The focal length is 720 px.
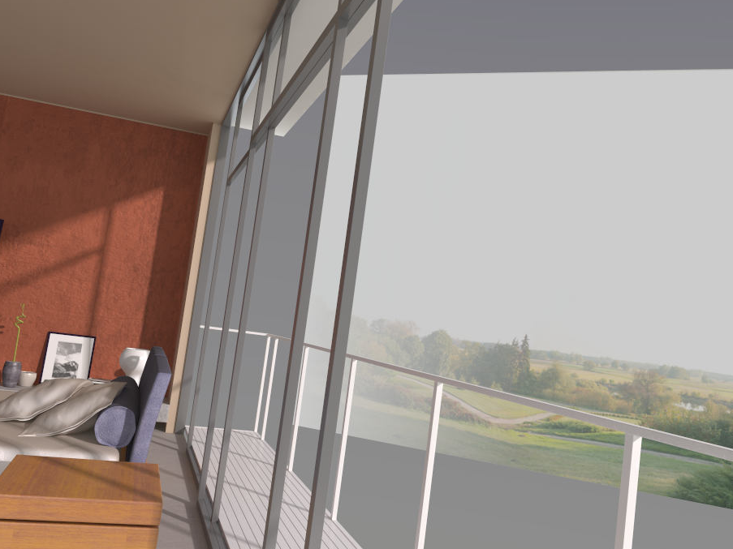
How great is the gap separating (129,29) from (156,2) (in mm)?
623

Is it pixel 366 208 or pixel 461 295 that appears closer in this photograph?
pixel 461 295

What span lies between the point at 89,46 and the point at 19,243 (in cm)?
264

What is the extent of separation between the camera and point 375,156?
2534 centimetres

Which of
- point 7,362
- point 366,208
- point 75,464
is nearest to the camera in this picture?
point 75,464

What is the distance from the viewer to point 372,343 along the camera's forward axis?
24.5 meters

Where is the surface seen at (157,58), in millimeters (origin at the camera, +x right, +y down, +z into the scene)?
(-1649, -1708, 5668)

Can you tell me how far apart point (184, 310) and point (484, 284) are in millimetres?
17083

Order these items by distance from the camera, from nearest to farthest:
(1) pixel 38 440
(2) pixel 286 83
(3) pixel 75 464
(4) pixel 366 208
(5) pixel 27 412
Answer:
(3) pixel 75 464 → (1) pixel 38 440 → (5) pixel 27 412 → (2) pixel 286 83 → (4) pixel 366 208

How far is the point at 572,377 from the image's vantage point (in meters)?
22.0

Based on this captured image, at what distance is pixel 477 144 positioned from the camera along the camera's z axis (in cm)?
2398

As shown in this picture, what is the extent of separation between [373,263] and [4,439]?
21819 millimetres

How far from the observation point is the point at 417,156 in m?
24.7

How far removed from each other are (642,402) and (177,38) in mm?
19377

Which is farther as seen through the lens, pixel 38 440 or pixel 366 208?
pixel 366 208

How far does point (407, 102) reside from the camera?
82.4 feet

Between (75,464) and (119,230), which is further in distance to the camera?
(119,230)

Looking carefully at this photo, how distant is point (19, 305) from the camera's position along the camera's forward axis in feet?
23.9

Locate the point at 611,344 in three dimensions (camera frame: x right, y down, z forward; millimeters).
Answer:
(7377, 2098, 21684)

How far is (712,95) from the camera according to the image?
2145 centimetres

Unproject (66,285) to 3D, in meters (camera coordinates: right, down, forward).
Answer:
(-3.10, 0.12, 7.43)

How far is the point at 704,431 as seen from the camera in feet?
67.2

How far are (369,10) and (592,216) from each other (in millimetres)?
19330
